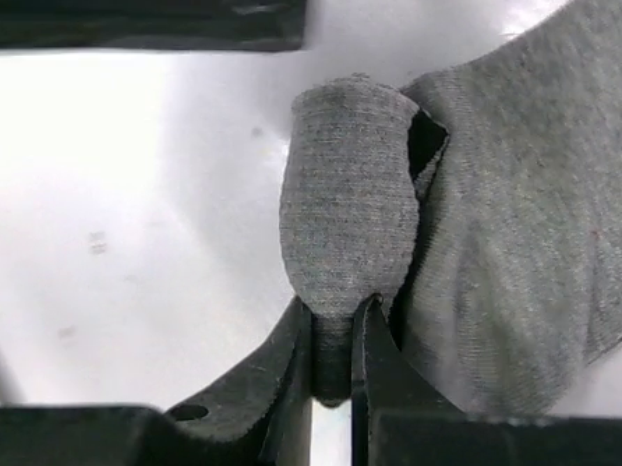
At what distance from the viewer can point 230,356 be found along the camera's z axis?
19.2 cm

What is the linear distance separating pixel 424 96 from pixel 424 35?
0.068 feet

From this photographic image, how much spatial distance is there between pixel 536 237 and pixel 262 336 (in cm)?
9.5

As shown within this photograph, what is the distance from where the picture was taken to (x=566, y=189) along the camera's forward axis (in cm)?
13.0

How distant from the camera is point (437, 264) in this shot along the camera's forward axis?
0.141m

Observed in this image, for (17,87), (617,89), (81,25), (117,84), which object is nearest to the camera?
(81,25)

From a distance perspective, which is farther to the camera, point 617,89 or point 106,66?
point 106,66

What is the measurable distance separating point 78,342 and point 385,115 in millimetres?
171

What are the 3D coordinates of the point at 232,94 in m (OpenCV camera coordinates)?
(-0.027, -0.048, 0.192)

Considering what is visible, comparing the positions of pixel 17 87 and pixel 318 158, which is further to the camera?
pixel 17 87

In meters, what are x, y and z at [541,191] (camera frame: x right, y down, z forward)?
(0.058, -0.010, 0.134)

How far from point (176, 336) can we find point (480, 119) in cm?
13.2

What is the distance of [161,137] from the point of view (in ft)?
0.689

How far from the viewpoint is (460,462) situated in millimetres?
31

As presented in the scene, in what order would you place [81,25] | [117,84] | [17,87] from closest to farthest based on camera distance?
[81,25] < [117,84] < [17,87]

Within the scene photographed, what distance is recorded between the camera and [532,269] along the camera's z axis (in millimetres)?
133

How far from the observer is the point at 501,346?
0.446 feet

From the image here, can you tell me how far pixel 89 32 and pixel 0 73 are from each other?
0.229 metres

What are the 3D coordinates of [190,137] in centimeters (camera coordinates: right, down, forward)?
(-4.3, -3.4, 20.2)

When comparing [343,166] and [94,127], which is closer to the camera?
[343,166]

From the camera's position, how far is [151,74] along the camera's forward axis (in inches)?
8.37

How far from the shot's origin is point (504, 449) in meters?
0.031

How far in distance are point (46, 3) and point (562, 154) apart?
11.4 cm
